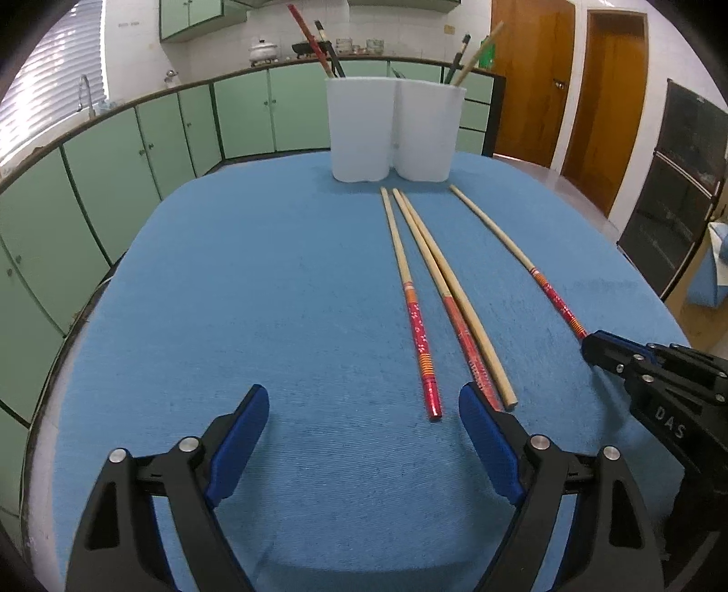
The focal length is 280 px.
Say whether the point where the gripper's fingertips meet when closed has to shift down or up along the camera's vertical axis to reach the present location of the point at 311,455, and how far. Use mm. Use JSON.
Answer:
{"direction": "down", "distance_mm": 30}

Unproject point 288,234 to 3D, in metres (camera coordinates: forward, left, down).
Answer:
(0.223, 0.063, -0.063)

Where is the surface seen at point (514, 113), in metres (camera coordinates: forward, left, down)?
(1.798, -1.383, -1.792)

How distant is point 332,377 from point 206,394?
0.230 ft

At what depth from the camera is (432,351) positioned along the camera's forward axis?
150 mm

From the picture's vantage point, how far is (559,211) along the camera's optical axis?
29.0cm

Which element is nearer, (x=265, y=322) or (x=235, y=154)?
(x=265, y=322)

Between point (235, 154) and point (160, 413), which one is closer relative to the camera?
point (160, 413)

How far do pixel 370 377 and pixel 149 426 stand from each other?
0.129 meters

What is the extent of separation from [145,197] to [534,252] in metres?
1.650

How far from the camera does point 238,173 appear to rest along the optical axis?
13.22 inches

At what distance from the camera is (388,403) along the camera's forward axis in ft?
0.427

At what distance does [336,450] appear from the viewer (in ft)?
0.373

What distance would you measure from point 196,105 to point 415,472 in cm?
220.7

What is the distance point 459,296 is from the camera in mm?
172

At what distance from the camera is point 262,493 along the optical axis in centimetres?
9.7

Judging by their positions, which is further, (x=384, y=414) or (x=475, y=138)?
(x=475, y=138)

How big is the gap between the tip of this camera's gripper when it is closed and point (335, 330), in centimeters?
4.0

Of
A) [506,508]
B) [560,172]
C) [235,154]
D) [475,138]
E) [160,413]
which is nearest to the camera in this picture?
[506,508]

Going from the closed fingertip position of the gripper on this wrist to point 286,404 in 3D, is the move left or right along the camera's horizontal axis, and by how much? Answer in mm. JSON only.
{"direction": "left", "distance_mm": 37}

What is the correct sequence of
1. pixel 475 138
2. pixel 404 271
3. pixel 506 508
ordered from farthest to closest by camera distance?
pixel 475 138 → pixel 404 271 → pixel 506 508

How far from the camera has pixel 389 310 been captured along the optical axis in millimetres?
169

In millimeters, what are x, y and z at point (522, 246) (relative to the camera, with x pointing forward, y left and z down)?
(223, -147, -58)

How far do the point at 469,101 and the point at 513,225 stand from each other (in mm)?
1890

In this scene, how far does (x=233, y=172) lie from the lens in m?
0.341

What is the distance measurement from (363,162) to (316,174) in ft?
0.227

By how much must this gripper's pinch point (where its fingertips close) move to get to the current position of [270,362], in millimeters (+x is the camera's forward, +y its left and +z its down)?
(13, 50, -6)
